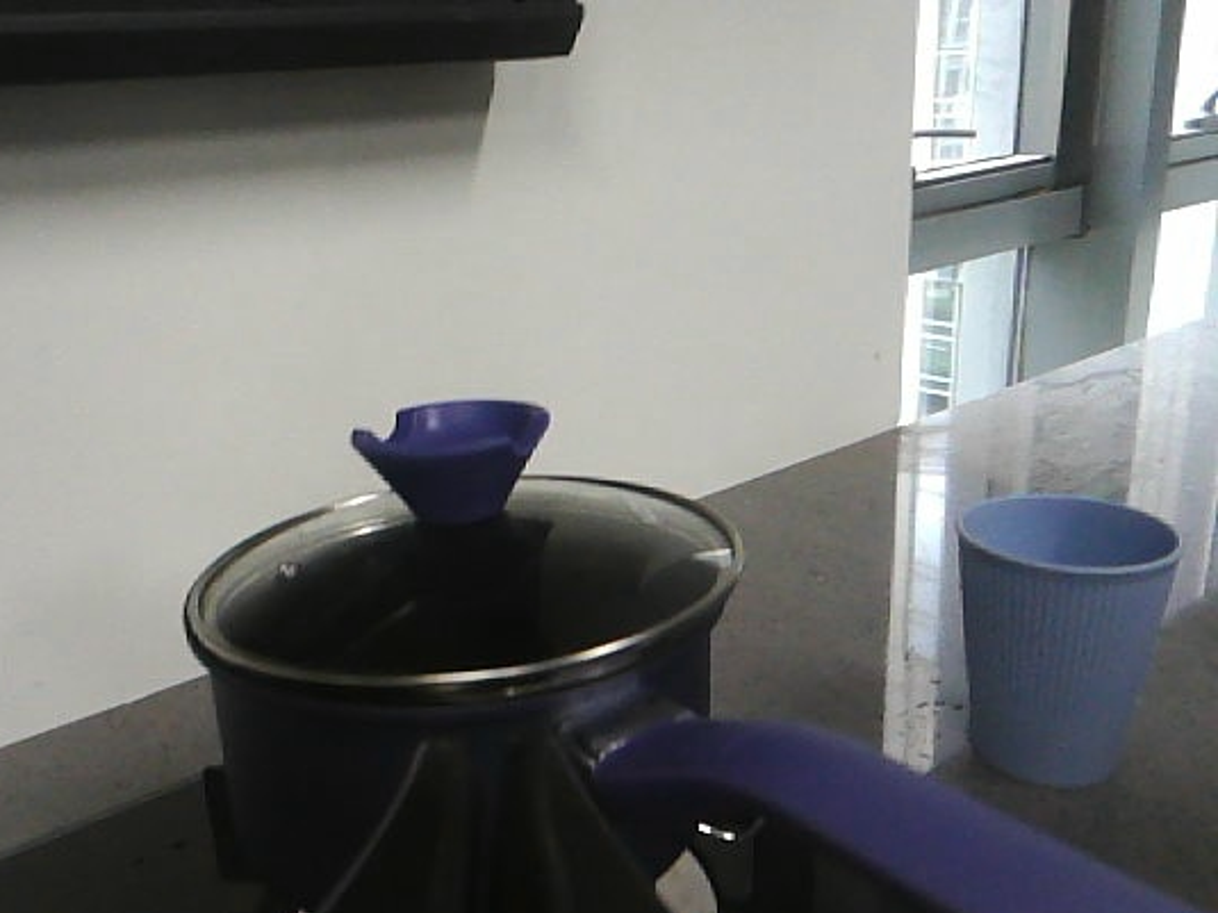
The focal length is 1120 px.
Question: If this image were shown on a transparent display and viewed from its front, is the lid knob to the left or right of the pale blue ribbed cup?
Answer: left

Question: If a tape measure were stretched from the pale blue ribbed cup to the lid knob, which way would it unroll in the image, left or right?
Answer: left

